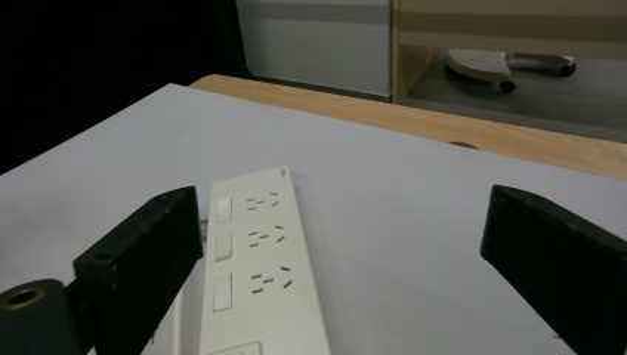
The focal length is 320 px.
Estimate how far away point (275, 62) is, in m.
1.728
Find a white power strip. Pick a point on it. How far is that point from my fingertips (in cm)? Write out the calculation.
Where the fingertips would meet: pixel (338, 196), depth ≈ 11.2 cm
White power strip: pixel (262, 314), depth ≈ 22.4 cm
Forward = object depth - fingertip depth = 22.4 - 11.2 = 11.2 cm
Right of the fingertips ≈ -4.4 cm
Down from the fingertips ≈ 8.9 cm
Straight-line distance = sqrt(forward^2 + right^2 + down^2) = sqrt(11.2^2 + (-4.4)^2 + 8.9^2) = 15.0 cm
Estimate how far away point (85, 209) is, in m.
0.381
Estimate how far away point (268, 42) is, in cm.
166.7
